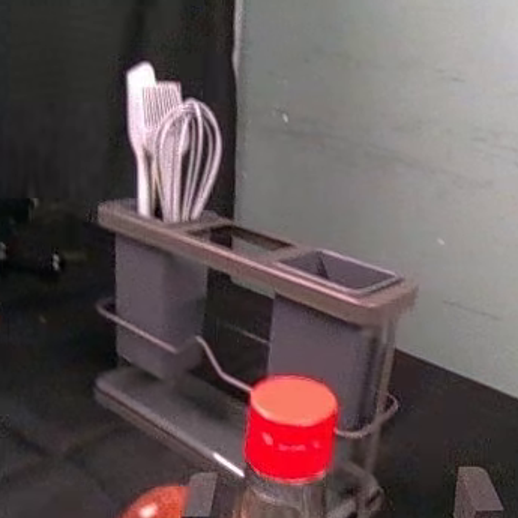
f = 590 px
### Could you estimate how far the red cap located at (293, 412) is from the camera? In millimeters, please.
193 millimeters.

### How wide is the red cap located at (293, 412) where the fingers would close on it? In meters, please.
0.028 meters.

